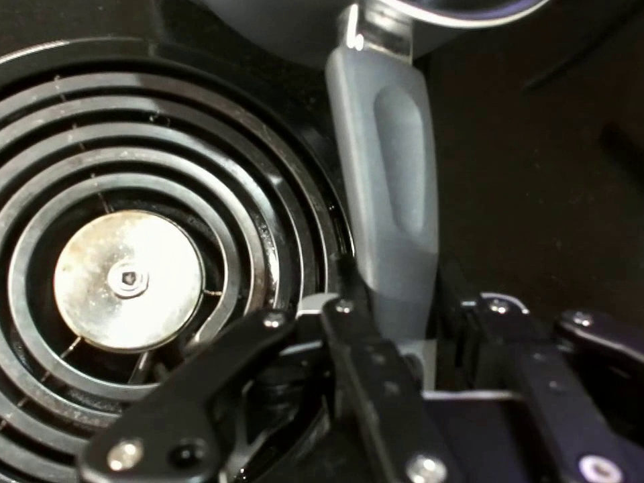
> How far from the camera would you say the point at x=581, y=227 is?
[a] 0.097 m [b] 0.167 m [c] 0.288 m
[c] 0.288 m
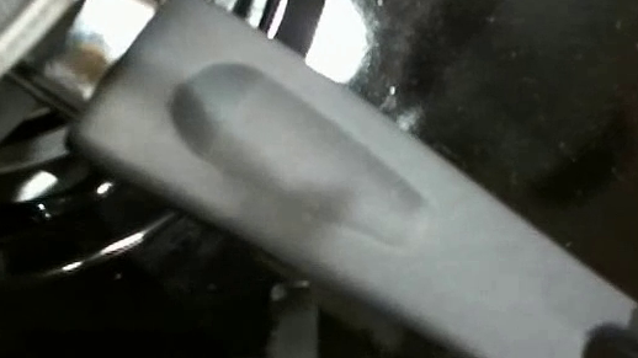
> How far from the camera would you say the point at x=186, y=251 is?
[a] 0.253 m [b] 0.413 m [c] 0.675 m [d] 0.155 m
[a] 0.253 m
